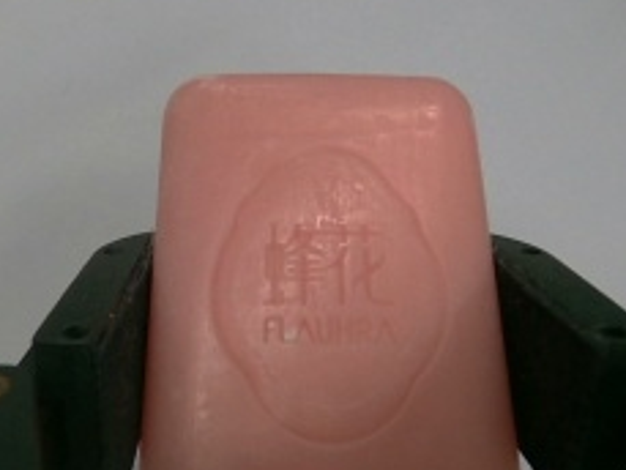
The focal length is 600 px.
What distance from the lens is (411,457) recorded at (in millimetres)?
68

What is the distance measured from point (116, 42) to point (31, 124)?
0.05 m

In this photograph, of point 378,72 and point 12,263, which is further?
point 378,72

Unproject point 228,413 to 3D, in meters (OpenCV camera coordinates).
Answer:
(-0.010, 0.020, 0.067)

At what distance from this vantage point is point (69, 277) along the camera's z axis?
6.89 inches

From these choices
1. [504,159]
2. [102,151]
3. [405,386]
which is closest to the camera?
[405,386]

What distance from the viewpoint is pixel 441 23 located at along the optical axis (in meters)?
0.25

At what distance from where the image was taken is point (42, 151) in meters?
0.19

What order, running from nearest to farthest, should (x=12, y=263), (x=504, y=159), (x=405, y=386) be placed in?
(x=405, y=386) → (x=12, y=263) → (x=504, y=159)

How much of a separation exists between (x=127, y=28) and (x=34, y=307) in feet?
0.37

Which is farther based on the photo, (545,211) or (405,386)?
(545,211)

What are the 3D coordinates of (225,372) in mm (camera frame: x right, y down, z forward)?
(-10, 16, 68)

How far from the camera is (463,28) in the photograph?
24.6 centimetres

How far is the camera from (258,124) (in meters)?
0.08

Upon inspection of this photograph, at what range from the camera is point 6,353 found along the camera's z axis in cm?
16.2

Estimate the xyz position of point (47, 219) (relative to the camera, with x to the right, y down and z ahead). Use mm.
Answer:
(-85, -5, 182)

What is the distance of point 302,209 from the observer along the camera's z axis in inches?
2.95

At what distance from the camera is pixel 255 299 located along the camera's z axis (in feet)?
0.23

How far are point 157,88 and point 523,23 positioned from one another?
15.1 centimetres

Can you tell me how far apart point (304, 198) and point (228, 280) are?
0.01 m

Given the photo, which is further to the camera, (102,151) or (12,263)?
(102,151)

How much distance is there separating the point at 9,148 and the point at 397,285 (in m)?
0.17
